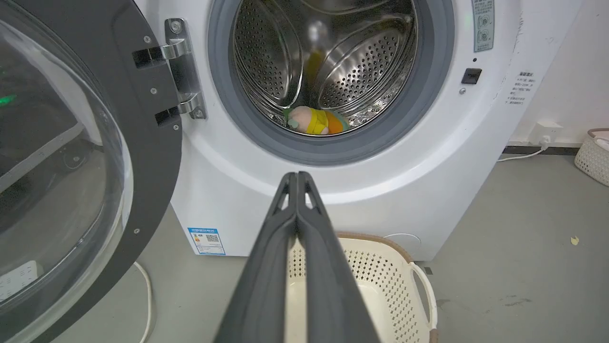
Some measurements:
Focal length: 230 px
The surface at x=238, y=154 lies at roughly 424 mm from the camera.
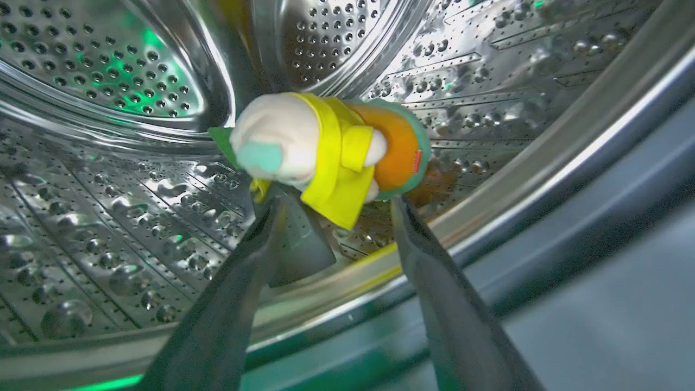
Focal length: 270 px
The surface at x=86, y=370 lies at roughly 88 mm from the camera.
